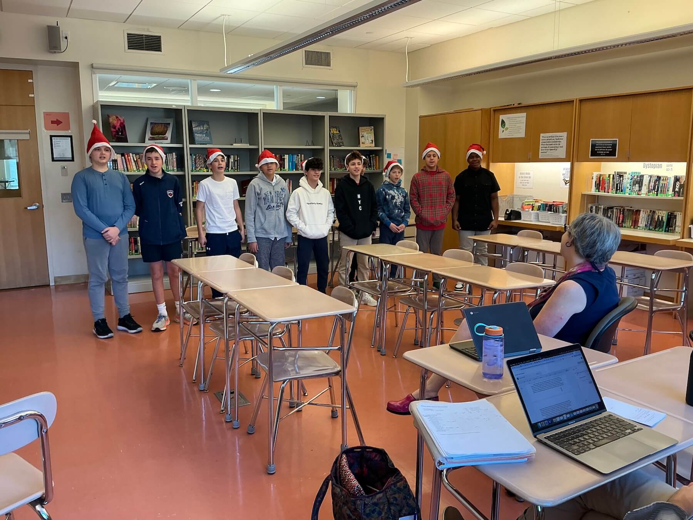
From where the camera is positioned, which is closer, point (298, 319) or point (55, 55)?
point (298, 319)

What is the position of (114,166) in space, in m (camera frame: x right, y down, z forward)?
(-2.79, -1.12, 6.66)

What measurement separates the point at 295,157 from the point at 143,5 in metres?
2.64

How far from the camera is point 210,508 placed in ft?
8.19

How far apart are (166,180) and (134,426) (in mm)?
2589

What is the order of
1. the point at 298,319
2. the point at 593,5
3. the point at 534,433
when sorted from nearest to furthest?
1. the point at 534,433
2. the point at 298,319
3. the point at 593,5

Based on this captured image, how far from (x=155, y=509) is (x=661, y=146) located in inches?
228

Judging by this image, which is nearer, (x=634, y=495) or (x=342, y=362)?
(x=634, y=495)

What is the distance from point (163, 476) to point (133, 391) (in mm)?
1206

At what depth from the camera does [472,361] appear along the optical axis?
2.19 meters

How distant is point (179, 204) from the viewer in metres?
5.32

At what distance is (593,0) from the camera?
245 inches

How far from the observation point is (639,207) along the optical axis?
21.2 ft

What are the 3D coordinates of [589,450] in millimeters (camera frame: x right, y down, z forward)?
(641, 502, 1460)

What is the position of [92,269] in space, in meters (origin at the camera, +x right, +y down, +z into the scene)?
(-2.24, 0.08, 4.90)

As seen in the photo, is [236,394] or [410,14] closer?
[236,394]

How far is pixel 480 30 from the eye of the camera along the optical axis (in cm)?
758

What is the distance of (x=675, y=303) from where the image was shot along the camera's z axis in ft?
15.1

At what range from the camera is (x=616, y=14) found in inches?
238

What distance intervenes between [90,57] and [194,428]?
17.3ft

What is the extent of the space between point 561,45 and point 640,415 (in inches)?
241

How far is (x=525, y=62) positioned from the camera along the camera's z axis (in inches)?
234

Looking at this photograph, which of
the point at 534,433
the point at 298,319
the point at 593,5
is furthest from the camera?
the point at 593,5
